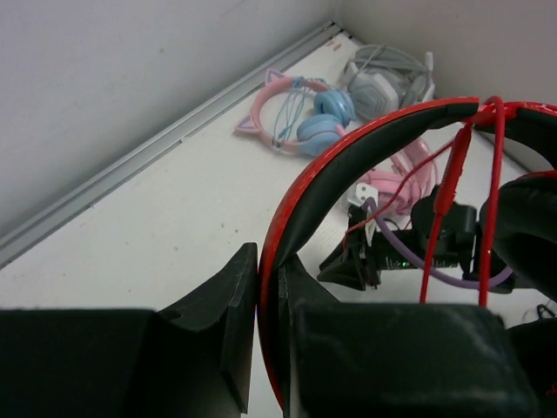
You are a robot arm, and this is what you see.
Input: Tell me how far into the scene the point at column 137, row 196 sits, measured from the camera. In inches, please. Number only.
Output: 24.1
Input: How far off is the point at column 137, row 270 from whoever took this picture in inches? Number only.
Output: 22.2
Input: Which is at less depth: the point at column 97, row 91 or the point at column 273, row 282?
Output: point at column 273, row 282
